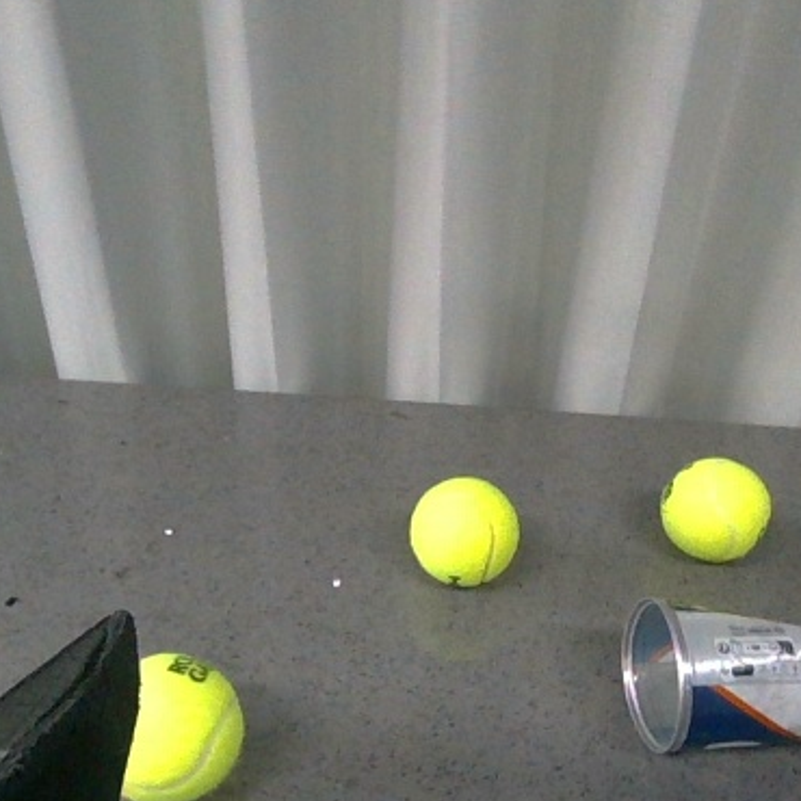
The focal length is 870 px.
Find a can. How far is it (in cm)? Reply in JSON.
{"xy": [711, 680], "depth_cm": 39.3}
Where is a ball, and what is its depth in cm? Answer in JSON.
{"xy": [191, 726], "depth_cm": 36.9}
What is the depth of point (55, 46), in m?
0.603
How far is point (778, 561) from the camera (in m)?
0.585
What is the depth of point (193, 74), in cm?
62.6
